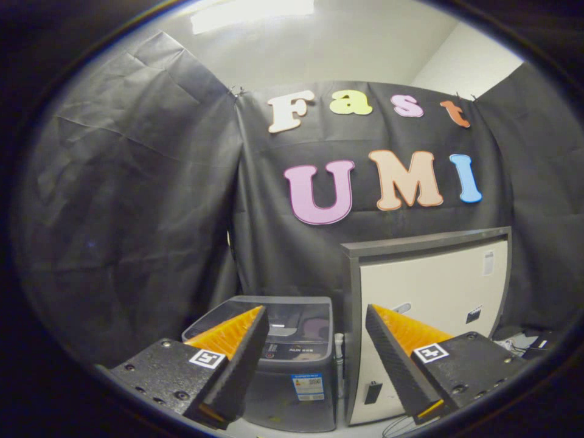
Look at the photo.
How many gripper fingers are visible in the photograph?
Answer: There are two gripper fingers visible.
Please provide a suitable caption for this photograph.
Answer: A two-fingered gripper faces an appliance and a pale panelled object before a black backdrop decorated with colourful letters.
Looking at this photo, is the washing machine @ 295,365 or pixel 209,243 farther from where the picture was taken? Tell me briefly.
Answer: Pixel 209,243.
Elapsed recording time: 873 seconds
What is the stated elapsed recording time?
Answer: The stated elapsed recording time is 873 seconds.
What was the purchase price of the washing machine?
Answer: The purchase price of the washing machine cannot be determined from the photograph.
